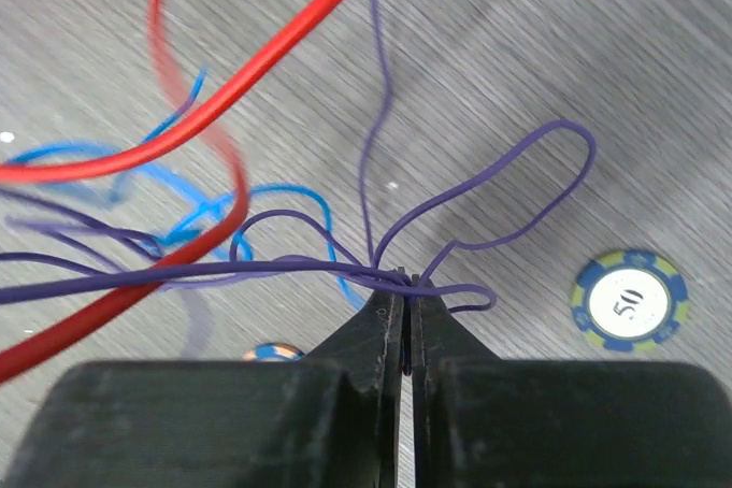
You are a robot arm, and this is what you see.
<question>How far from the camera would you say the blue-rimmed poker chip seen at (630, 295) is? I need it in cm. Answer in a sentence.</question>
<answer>The estimated depth of the blue-rimmed poker chip seen at (630, 295) from the camera is 16.9 cm.</answer>
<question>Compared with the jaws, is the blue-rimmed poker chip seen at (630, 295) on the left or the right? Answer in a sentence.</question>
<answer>Compared with the jaws, the blue-rimmed poker chip seen at (630, 295) is off to the right.</answer>
